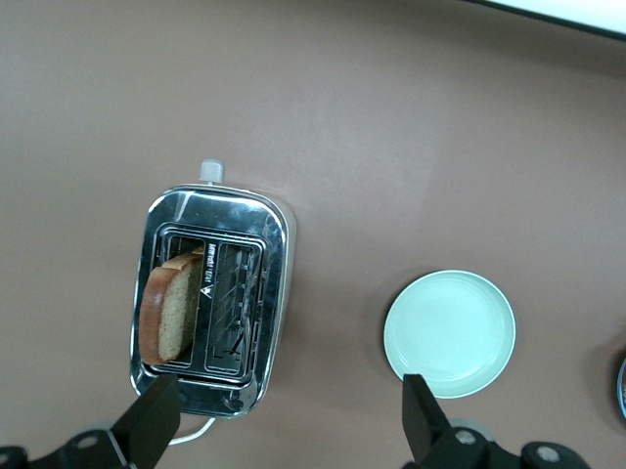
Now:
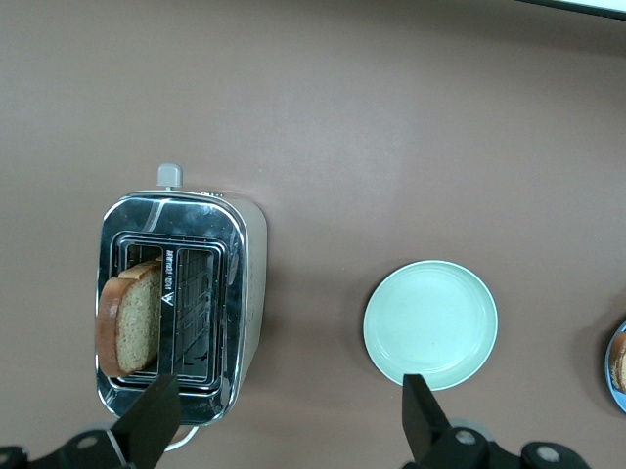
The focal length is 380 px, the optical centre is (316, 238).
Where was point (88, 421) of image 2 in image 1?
[104, 409]
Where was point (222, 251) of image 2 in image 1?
[263, 248]
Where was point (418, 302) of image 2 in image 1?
[438, 310]
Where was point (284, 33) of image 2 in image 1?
[324, 40]
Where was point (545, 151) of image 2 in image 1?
[571, 171]
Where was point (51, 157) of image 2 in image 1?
[88, 146]
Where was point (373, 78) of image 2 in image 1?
[408, 89]
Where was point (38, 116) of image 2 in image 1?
[78, 105]
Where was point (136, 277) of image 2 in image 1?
[179, 267]
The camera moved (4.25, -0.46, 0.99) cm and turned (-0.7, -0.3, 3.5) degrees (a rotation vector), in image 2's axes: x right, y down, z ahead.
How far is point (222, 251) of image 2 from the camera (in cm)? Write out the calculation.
Same point in image 1: (263, 248)
Lens distortion: small
Corrected for the turn = (263, 248) rotated by (0.7, 0.3, -3.5) degrees = (266, 247)
Disparity in x = 266 - 222 = 44 px
Pixels from centre = 266 - 316 = -50 px
Depth = (focal length * move right - pixels from centre * move ahead) / disparity = (380 * 4.25 - (-50) * 0.99) / 44 = (1615 - (-49.5)) / 44 = 1664.5 / 44 = 37.8 cm
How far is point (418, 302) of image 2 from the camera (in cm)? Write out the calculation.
Same point in image 1: (438, 310)
Lens distortion: small
Corrected for the turn = (438, 310) rotated by (0.7, 0.3, -3.5) degrees = (444, 298)
Disparity in x = 444 - 418 = 26 px
Pixels from centre = 444 - 316 = 128 px
Depth = (focal length * move right - pixels from centre * move ahead) / disparity = (380 * 4.25 - 128 * 0.99) / 26 = (1615 - 126.72) / 26 = 1488.28 / 26 = 57.2 cm
